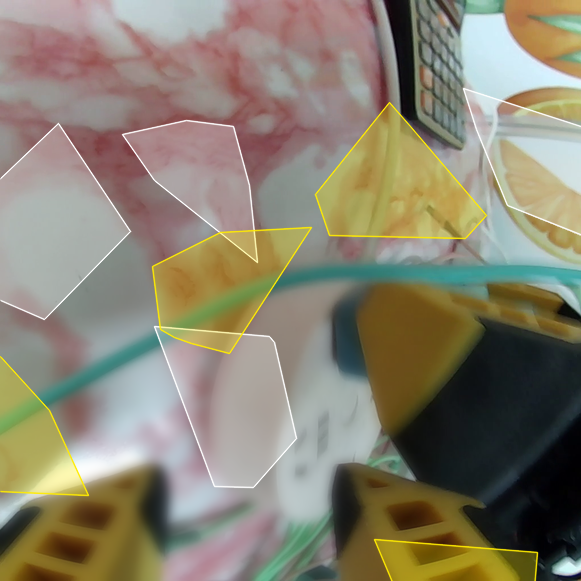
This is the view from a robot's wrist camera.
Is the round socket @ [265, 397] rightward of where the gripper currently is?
Yes.
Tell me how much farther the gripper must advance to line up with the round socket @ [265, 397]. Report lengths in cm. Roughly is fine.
2 cm.
